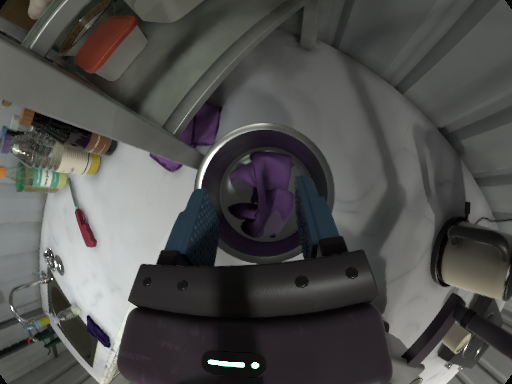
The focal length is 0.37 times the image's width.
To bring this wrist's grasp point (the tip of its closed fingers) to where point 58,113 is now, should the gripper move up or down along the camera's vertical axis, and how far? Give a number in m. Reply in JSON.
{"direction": "up", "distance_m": 0.052}

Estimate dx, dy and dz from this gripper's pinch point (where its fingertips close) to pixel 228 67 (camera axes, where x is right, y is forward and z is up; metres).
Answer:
(-0.031, 0.060, 0.156)

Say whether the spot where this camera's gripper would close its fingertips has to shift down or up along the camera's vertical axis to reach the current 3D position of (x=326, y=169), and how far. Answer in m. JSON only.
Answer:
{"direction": "up", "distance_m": 0.037}

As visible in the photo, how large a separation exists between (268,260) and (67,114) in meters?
0.248

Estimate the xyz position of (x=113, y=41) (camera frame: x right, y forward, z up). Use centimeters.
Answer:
(-19.8, 14.9, 20.9)

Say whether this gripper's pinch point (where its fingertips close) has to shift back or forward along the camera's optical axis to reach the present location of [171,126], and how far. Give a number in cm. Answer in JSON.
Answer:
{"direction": "forward", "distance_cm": 6.2}

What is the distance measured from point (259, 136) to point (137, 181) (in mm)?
297

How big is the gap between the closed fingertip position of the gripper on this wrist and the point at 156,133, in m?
0.110

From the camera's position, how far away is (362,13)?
0.196 m

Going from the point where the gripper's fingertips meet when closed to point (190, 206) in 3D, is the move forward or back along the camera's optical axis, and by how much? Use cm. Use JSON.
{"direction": "back", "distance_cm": 2.3}

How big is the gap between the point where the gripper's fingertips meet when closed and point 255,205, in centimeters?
17.9

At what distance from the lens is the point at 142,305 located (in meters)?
0.056

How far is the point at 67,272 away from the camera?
1.333 ft

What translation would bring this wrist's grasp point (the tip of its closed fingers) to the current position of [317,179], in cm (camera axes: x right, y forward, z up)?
(9.3, 14.0, 2.7)

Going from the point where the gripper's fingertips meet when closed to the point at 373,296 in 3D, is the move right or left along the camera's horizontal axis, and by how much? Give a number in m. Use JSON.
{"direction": "right", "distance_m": 0.039}

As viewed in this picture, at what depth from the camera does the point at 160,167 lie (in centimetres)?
36.4

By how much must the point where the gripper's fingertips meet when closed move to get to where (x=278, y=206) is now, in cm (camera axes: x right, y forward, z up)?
(3.8, 17.9, -1.6)

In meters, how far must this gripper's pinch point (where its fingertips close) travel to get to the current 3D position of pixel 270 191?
0.161

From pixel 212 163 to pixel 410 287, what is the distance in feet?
1.608

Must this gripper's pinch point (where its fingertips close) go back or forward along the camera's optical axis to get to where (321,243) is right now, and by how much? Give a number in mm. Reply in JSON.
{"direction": "back", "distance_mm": 58}
